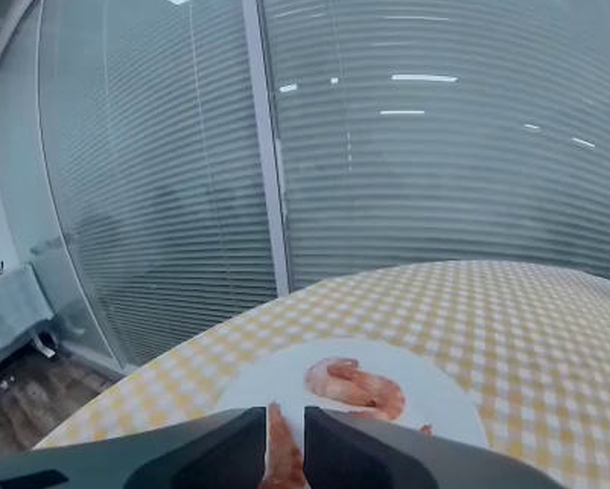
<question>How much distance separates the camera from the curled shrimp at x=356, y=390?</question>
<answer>4.9 inches, roughly.</answer>
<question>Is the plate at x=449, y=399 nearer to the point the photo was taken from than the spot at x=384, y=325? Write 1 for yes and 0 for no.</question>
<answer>1</answer>
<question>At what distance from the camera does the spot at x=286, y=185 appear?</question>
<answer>Somewhere near 20.7 inches.</answer>
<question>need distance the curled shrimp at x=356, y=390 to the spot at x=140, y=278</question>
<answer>I get 33.8 inches.</answer>
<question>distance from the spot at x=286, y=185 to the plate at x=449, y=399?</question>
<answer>Somewhere around 19.4 inches.</answer>
